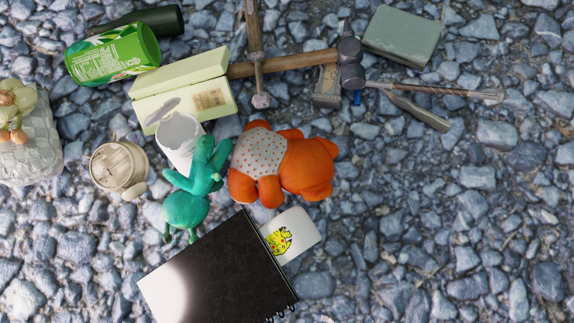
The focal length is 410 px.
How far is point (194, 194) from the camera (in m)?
0.629
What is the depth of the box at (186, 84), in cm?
71.3
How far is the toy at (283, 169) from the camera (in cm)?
69.3
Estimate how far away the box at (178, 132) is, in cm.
67.1
